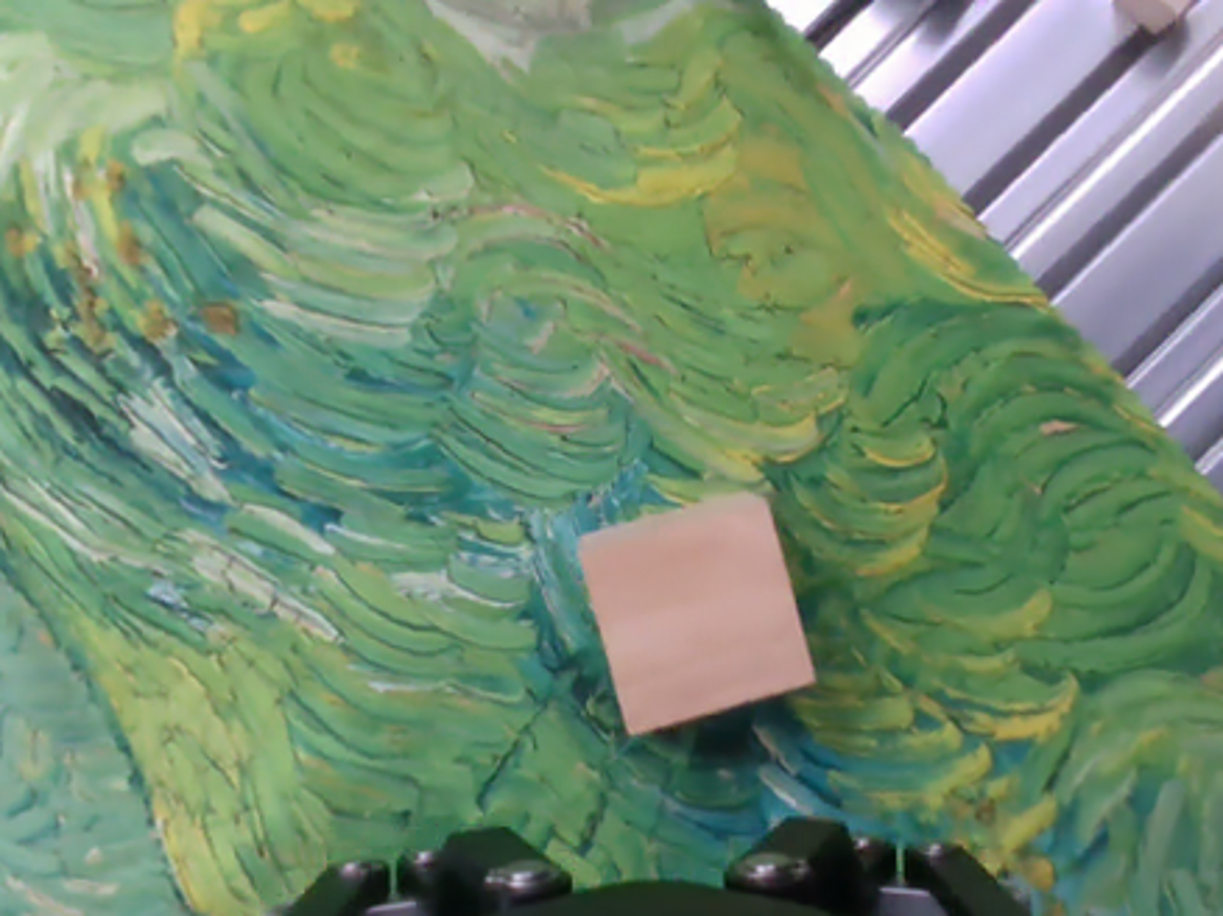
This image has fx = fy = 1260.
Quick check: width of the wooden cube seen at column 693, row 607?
Close to 59 mm.
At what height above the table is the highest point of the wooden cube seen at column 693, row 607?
Its top is 57 mm up.
